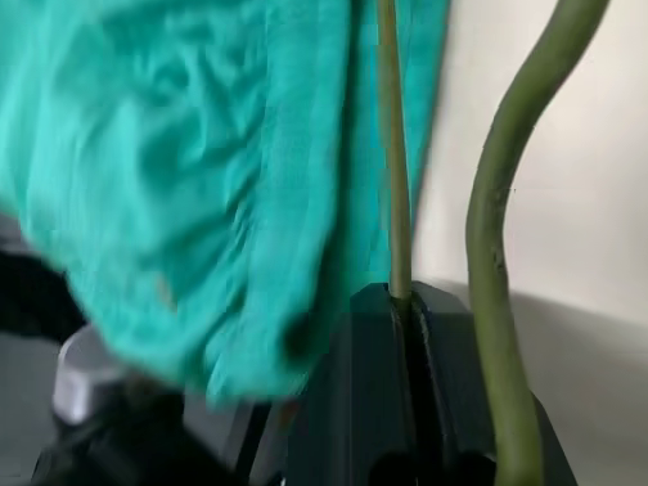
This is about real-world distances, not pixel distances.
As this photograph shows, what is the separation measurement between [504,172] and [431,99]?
65mm

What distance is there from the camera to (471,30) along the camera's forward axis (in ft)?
0.365

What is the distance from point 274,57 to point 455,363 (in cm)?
8.7

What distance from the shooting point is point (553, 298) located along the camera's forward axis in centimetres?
10.4

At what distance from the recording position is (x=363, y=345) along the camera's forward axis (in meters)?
0.069

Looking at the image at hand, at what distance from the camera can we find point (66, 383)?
1.203 ft

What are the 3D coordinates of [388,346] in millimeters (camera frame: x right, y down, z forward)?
(9, 14, 69)

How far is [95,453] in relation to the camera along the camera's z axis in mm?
292

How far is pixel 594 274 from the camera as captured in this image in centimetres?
10.0

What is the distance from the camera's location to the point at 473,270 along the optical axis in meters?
0.056

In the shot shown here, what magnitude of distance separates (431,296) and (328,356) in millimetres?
20

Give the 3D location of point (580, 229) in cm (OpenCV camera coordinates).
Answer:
(5.3, -0.3, 10.2)

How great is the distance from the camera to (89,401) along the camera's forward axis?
358 millimetres

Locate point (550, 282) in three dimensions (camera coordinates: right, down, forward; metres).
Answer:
(0.048, 0.008, 0.104)

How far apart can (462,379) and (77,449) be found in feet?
1.000

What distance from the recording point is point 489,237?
0.179 feet

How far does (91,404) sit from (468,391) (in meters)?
0.358

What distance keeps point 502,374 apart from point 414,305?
0.027 m
